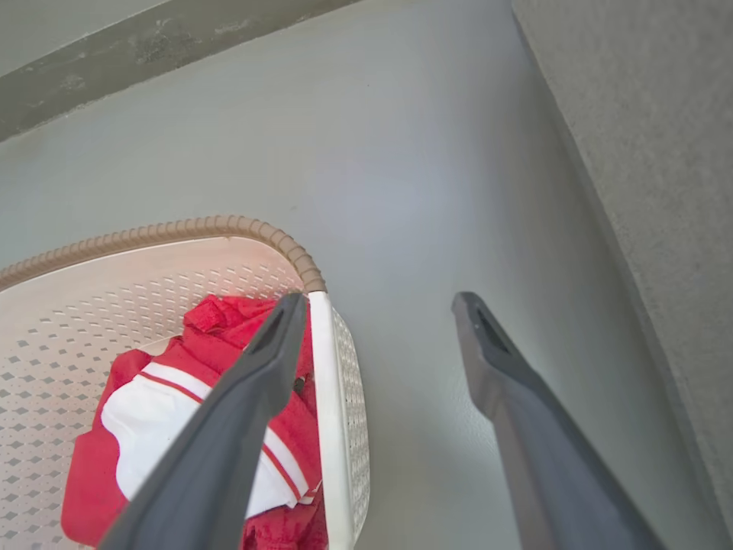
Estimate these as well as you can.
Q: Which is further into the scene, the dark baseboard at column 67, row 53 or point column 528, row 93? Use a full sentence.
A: Comparing how far the dark baseboard at column 67, row 53 and point column 528, row 93 are from the camera, the farther is the dark baseboard at column 67, row 53.
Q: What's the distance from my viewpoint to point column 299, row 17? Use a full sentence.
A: Measured from the camera, point column 299, row 17 is 17.9 in away.
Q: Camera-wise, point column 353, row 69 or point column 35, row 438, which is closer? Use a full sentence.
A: In the comparison between point column 353, row 69 and point column 35, row 438, the closer to the camera is point column 35, row 438.
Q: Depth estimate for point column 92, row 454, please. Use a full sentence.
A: The image puts point column 92, row 454 at a depth of 10.4 in.
